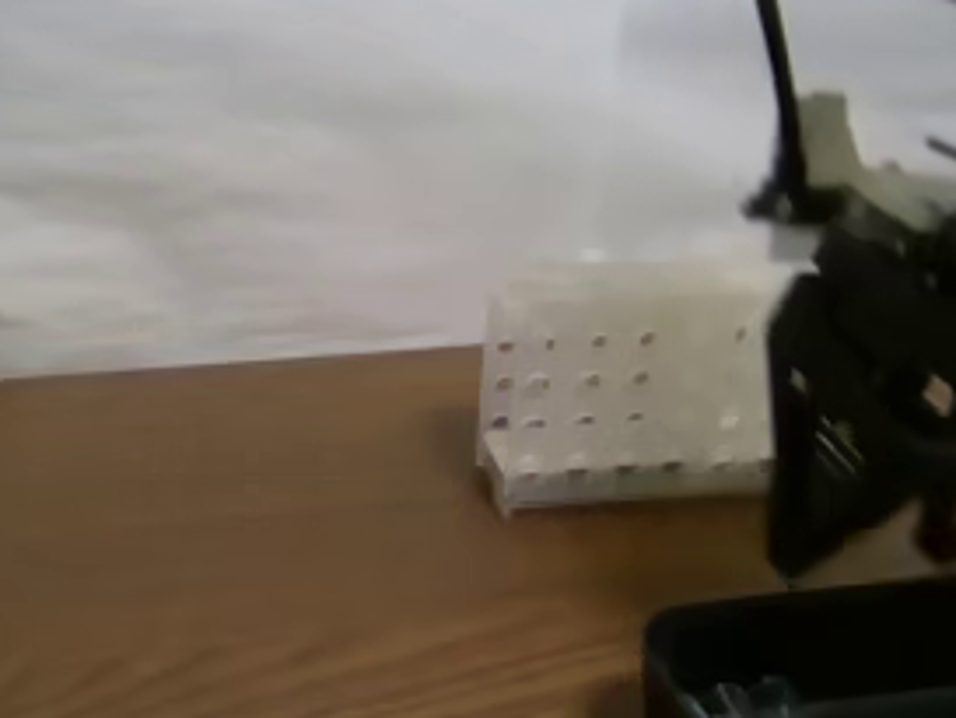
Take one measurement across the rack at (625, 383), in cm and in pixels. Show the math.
True span ≈ 10.5 cm
Edges: (628, 259), (636, 497)
Apparent span = √((636 − 628)² + (497 − 259)²) = 238 px
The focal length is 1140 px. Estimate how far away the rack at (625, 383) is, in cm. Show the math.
Distance from the camera = focal length × true span ÷ apparent span = 1140 × 10.5 ÷ 238 = 50.3 cm
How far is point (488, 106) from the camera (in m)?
0.599
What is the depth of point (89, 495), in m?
0.512
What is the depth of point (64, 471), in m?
0.532
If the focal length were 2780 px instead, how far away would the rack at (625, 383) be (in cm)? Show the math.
Distance from the camera = focal length × true span ÷ apparent span = 2780 × 10.5 ÷ 238 = 122.6 cm
